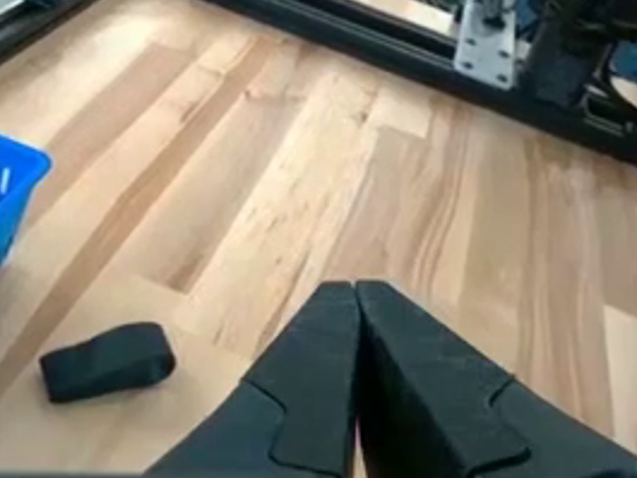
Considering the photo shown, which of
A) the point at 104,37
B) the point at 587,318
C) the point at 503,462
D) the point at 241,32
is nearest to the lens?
the point at 503,462

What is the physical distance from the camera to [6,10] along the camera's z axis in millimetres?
506

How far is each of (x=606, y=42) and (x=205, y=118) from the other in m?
0.322

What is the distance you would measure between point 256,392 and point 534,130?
0.606 m

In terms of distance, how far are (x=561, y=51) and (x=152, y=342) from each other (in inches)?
16.96

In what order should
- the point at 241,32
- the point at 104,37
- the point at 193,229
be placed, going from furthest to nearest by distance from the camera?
the point at 241,32 > the point at 104,37 > the point at 193,229

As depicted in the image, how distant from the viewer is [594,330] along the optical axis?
1.510 ft

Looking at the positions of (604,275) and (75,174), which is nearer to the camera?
(75,174)

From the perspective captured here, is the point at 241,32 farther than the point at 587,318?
Yes

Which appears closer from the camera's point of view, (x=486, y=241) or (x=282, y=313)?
(x=282, y=313)

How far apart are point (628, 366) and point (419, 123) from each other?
0.774 ft

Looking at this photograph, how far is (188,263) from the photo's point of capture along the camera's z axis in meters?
0.403

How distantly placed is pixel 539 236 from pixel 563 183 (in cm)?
8.5

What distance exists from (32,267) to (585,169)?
42.7 centimetres

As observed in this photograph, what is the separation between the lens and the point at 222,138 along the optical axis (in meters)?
0.500

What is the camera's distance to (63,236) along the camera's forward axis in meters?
0.390

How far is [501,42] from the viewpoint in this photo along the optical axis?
0.708 meters

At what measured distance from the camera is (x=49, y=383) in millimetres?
312

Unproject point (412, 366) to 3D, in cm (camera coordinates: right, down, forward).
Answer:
(0.9, 1.2, 7.8)

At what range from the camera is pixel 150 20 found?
59.3 centimetres

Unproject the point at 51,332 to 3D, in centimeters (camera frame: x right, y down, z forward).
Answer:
(-11.8, 4.1, 34.3)

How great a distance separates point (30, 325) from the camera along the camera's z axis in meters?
0.343

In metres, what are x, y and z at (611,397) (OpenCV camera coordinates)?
(0.154, 0.083, 0.421)
